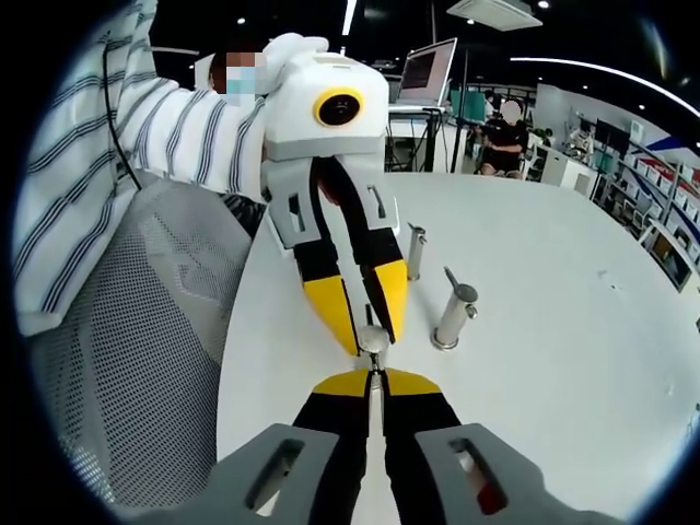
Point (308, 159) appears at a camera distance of 13.7 cm.
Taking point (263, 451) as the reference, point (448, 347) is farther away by 14.5 cm.
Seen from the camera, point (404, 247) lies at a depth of 30.7 cm.
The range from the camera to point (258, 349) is 18.9 cm.
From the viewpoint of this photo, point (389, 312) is 13.2 cm away.
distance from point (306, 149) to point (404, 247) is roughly 20.6 cm
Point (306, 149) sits 12.7 cm from the camera.
